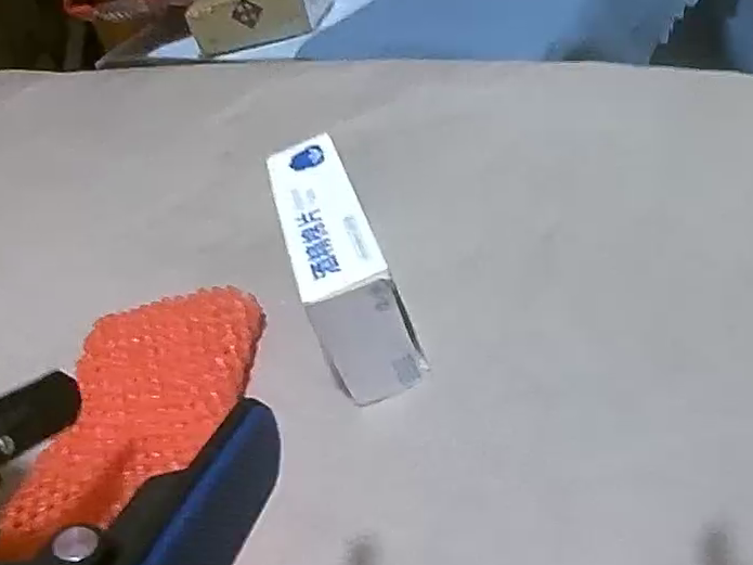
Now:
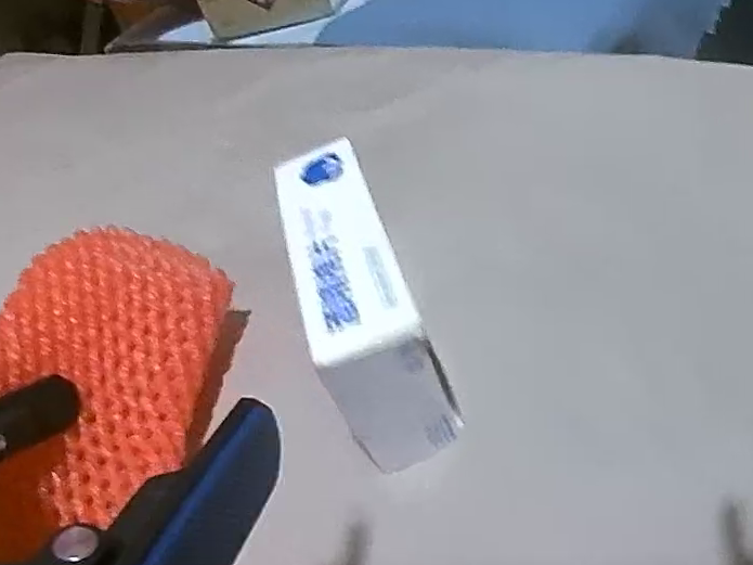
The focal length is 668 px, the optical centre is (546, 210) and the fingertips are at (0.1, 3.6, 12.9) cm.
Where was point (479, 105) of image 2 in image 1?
[445, 109]
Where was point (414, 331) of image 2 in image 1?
[383, 275]
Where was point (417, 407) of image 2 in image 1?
[385, 343]
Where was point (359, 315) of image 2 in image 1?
[339, 265]
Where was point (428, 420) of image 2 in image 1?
[395, 356]
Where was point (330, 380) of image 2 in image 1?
[315, 318]
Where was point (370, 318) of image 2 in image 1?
[348, 267]
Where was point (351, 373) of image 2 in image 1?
[332, 311]
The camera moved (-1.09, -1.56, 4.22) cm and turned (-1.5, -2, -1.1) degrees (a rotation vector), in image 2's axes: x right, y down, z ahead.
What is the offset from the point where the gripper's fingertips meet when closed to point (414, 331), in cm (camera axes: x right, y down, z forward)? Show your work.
Match in image 1: (383, 275)
Lens distortion: small
Corrected for the turn = (383, 275) rotated by (1.5, 2, 1.1) degrees = (407, 254)
Disparity in y = 254 - 331 = -77 px
Pixels from centre = 254 - 210 = 44 px
Depth = (focal length * move down - pixels from centre * move ahead) / disparity = (668 * (-1.56) - 44 * 4.22) / (-77) = (-1042.08 - 185.68) / (-77) = -1227.76 / (-77) = 15.9 cm
Right of the camera ≈ -3.3 cm
Down from the camera ≈ 3.0 cm
Offset = (right, down, depth) - fingertips = (-3.3, 3.0, 15.9) - (0.1, 3.6, 12.9) = (-3.4, -0.6, 3.0) cm
Between the fingers? no
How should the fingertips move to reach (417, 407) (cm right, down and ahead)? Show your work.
Match in image 1: (385, 343)
Lens distortion: small
Corrected for the turn = (385, 343) rotated by (1.5, 2, 1.1) degrees = (408, 321)
Disparity in y = 321 - 407 = -86 px
Pixels from centre = 321 - 210 = 111 px
Depth = (focal length * move down - pixels from centre * move ahead) / disparity = (668 * (-1.56) - 111 * 4.22) / (-86) = (-1042.08 - 468.42) / (-86) = -1510.5 / (-86) = 17.6 cm
Right of the camera ≈ -3.6 cm
Down from the camera ≈ 5.4 cm
Offset = (right, down, depth) - fingertips = (-3.6, 5.4, 17.6) - (0.1, 3.6, 12.9) = (-3.7, 1.8, 4.7) cm
Between the fingers? no
